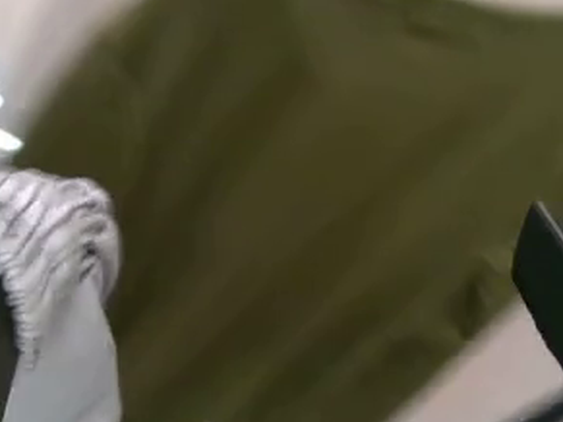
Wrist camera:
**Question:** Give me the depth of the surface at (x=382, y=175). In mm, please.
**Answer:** 451 mm.

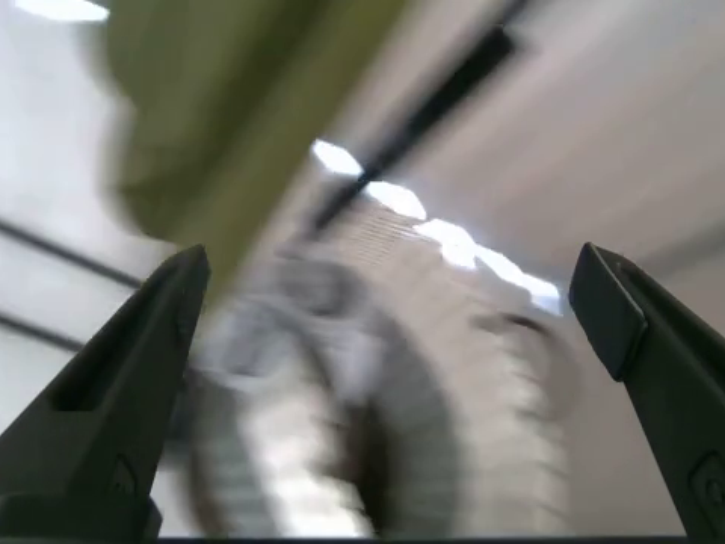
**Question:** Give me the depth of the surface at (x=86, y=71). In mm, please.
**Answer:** 1002 mm.

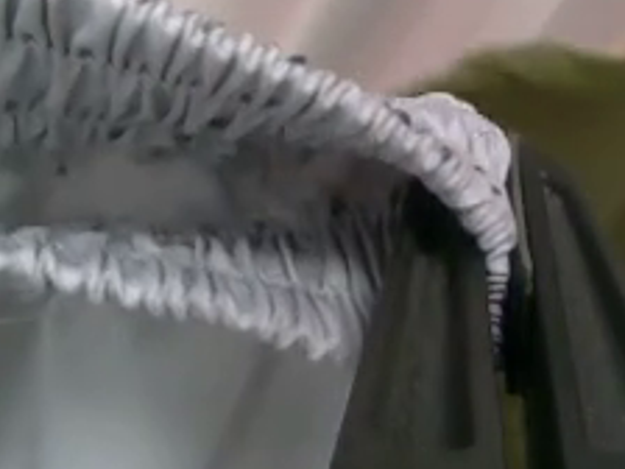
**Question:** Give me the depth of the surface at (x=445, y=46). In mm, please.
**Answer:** 1077 mm.

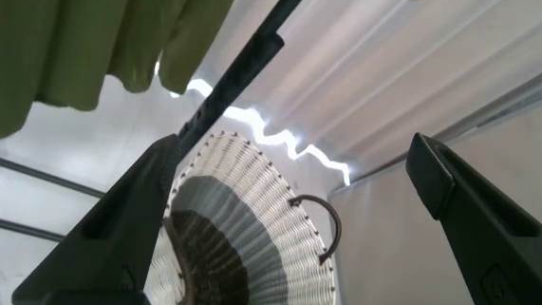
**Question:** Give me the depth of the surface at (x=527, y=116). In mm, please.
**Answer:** 1041 mm.

